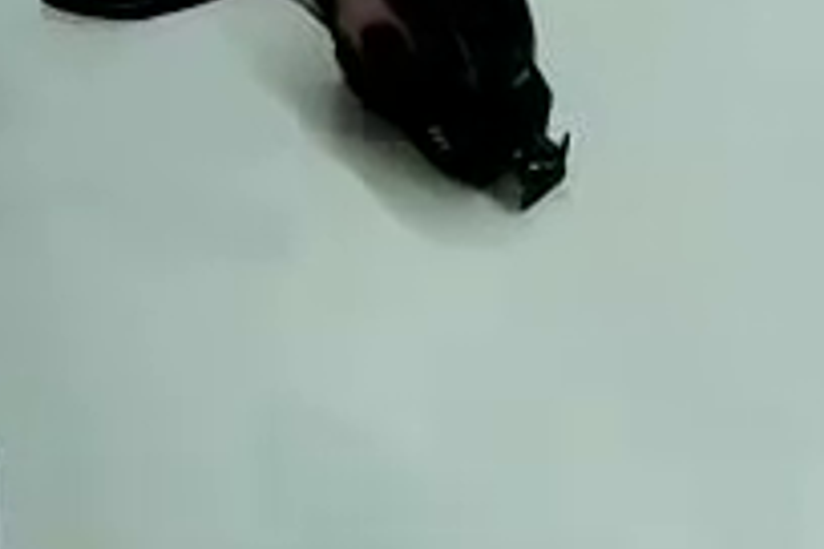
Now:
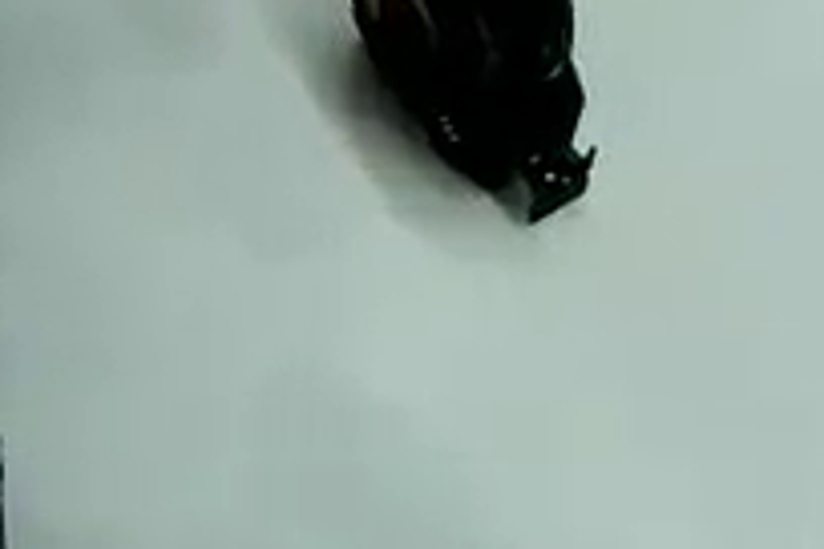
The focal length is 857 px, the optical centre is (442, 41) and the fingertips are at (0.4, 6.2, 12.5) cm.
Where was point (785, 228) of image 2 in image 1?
[746, 190]
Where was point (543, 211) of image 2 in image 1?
[532, 199]
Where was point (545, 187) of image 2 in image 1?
[531, 175]
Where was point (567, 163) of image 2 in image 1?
[546, 151]
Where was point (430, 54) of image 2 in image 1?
[416, 73]
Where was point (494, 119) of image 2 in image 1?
[480, 124]
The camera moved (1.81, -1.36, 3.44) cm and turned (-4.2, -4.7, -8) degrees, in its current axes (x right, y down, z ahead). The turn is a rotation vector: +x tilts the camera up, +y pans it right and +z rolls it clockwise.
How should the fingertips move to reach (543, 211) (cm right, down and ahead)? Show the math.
Same point in image 1: (532, 199)
Lens distortion: small
Corrected for the turn = (532, 199) rotated by (4.2, 4.7, 8) degrees = (584, 152)
Parallax in y = 152 - 211 = -59 px
Pixels from centre = 152 - 41 = 111 px
Depth = (focal length * move down - pixels from centre * move ahead) / parallax = (857 * (-1.36) - 111 * 3.44) / (-59) = (-1165.52 - 381.84) / (-59) = -1547.36 / (-59) = 26.2 cm
Right of the camera = (x - centre x) * depth / focal length = (543 - 442) * 26.2 / 857 = 3.1 cm
Down from the camera = (y - centre y) * depth / focal length = (211 - 41) * 26.2 / 857 = 5.2 cm
From the fingertips = (right, down, depth) - fingertips = (3.1, 5.2, 26.2) - (0.4, 6.2, 12.5) = (2.7, -1.0, 13.7) cm
Would the fingertips close on that exact spot? no
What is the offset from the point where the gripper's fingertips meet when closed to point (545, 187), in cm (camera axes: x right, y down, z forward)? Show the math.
Same point in image 1: (531, 175)
Lens distortion: small
Corrected for the turn = (531, 175) rotated by (4.2, 4.7, 8) degrees = (586, 129)
Parallax in y = 129 - 187 = -58 px
Pixels from centre = 129 - 41 = 88 px
Depth = (focal length * move down - pixels from centre * move ahead) / parallax = (857 * (-1.36) - 88 * 3.44) / (-58) = (-1165.52 - 302.72) / (-58) = -1468.24 / (-58) = 25.3 cm
Right of the camera = (x - centre x) * depth / focal length = (545 - 442) * 25.3 / 857 = 3.0 cm
Down from the camera = (y - centre y) * depth / focal length = (187 - 41) * 25.3 / 857 = 4.3 cm
From the fingertips = (right, down, depth) - fingertips = (3.0, 4.3, 25.3) - (0.4, 6.2, 12.5) = (2.6, -1.9, 12.8) cm
Would the fingertips close on that exact spot? no
